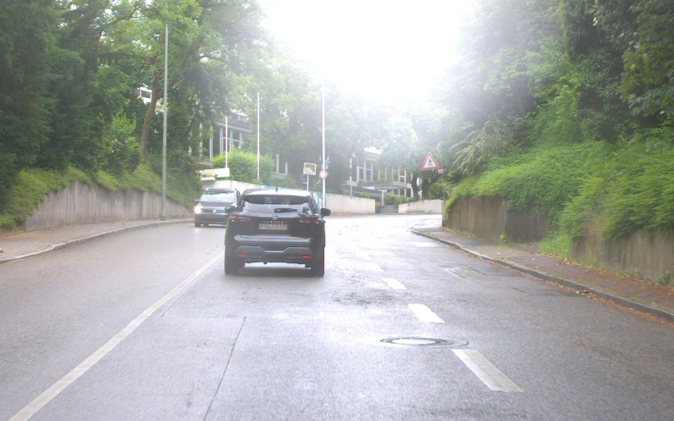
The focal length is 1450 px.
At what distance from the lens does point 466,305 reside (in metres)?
20.6

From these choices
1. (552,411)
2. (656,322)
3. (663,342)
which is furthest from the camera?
(656,322)

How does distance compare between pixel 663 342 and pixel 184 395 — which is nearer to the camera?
pixel 184 395

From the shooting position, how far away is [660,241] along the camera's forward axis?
24.9m

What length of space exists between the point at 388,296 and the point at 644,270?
622cm

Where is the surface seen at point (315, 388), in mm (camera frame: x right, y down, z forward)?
(-170, 1407, 11558)

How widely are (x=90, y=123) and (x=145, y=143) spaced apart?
1561cm

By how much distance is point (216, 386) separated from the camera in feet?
38.4

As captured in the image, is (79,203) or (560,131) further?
(79,203)

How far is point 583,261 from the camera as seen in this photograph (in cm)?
3160

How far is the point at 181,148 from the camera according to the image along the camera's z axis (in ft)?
258

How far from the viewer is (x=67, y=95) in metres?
51.1

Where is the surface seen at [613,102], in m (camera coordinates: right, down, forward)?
(5.66, -2.19, 29.90)

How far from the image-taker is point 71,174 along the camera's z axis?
166 feet

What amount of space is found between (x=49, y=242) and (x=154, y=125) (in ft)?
130

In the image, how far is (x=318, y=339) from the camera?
15.5 m

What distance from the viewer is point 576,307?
21148 millimetres

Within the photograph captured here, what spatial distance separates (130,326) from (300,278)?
368 inches

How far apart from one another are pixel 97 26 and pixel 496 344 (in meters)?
39.9

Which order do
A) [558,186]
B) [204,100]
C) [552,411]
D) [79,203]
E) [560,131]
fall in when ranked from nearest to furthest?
[552,411], [558,186], [560,131], [79,203], [204,100]

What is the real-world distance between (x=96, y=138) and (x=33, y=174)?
4399mm

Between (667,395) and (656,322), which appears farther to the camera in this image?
(656,322)

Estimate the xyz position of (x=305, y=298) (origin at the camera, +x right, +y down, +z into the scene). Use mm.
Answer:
(-468, 1296, 21526)
